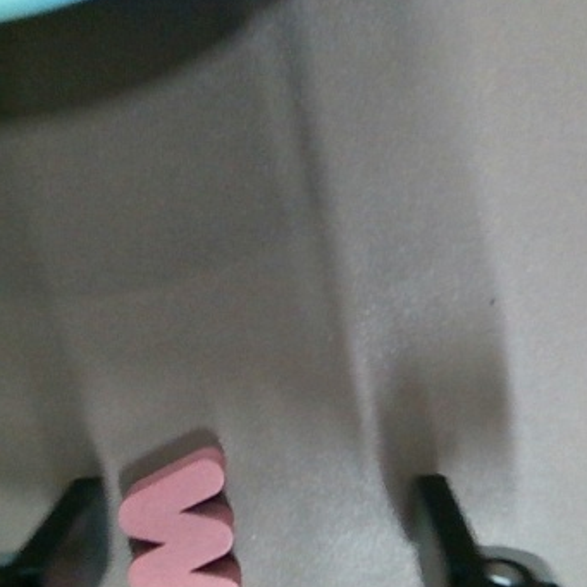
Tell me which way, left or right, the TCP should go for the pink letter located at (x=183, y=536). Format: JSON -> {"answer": "left"}
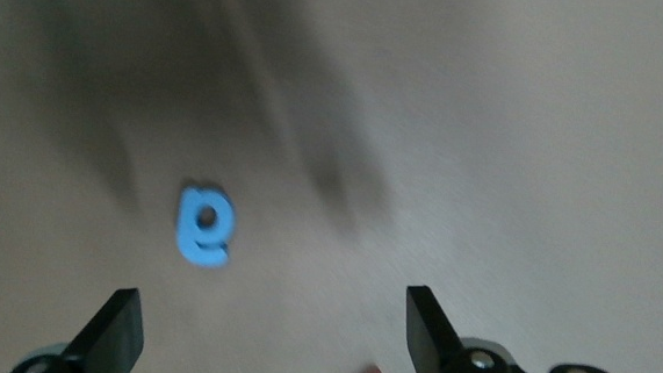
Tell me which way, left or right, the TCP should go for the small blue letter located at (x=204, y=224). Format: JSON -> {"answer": "left"}
